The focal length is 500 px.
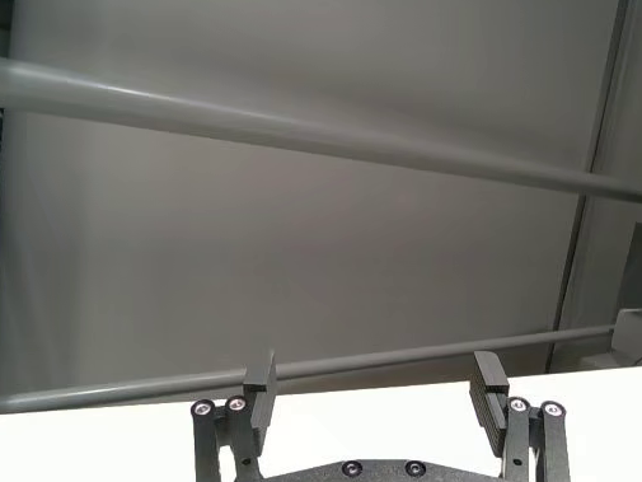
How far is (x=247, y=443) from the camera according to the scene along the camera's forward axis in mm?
139

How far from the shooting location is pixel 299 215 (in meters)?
0.904

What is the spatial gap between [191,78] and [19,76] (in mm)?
326

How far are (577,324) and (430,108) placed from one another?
34.50 inches

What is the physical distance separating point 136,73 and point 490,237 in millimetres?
846

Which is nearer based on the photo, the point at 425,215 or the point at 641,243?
the point at 425,215

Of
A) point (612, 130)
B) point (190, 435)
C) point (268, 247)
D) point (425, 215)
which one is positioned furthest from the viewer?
point (612, 130)

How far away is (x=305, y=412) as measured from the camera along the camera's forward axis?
401 mm

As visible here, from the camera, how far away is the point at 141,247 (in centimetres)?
78.2

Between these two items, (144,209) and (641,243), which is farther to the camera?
(641,243)

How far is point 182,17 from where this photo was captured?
0.746 meters

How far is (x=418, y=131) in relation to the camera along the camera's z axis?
101.7cm

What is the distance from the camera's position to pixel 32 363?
753 millimetres

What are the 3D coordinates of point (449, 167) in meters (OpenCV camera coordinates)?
(0.206, -0.118, 0.785)

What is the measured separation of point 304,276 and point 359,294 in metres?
0.139

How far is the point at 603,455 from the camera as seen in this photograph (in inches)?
15.56

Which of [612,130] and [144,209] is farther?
[612,130]

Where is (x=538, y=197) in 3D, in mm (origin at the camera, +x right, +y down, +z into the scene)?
(556, -111, 1240)

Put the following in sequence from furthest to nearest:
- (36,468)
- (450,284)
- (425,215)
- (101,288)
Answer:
(450,284), (425,215), (101,288), (36,468)

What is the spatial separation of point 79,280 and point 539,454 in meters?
0.740

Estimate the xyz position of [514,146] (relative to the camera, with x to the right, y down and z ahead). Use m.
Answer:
(0.467, -0.227, 1.173)

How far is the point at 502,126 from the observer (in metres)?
1.138

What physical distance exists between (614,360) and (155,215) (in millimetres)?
1044
